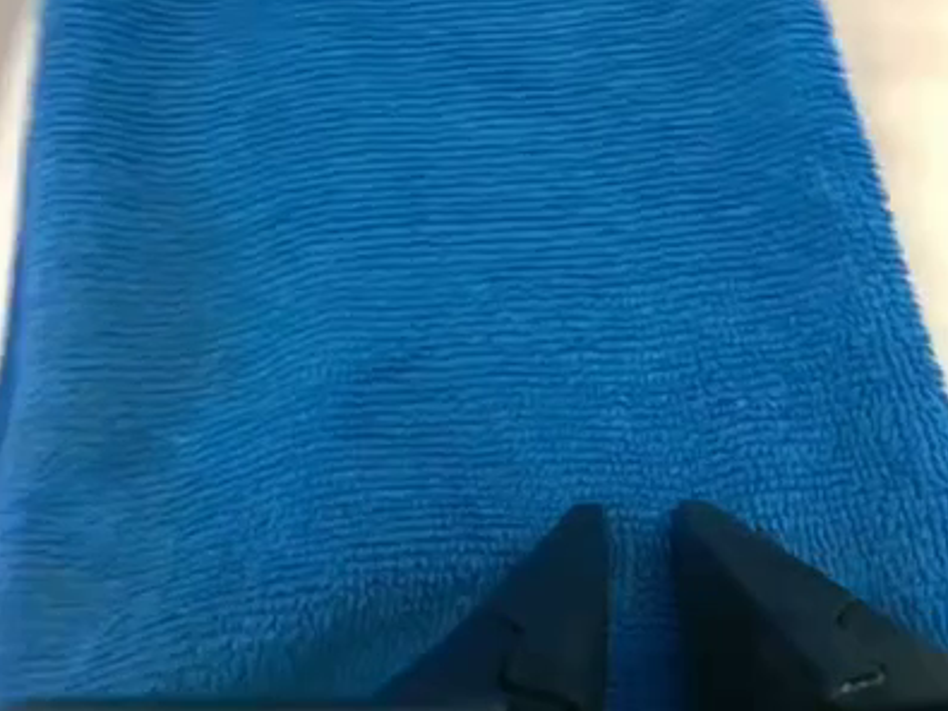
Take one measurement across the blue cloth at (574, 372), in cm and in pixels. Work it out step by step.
Real size: about 14.2 cm
Edge pixels: (1, 372), (937, 372)
Size in pixels = 937 - 1 = 936 px
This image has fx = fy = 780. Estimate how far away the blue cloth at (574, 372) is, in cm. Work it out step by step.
Distance from the camera = focal length * real size / size in pixels = 780 * 14.2 / 936 = 11.8 cm
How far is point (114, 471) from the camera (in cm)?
11.4
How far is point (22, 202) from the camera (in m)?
0.12
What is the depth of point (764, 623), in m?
0.07
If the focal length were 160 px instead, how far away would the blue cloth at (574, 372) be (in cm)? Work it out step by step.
Distance from the camera = focal length * real size / size in pixels = 160 * 14.2 / 936 = 2.4 cm
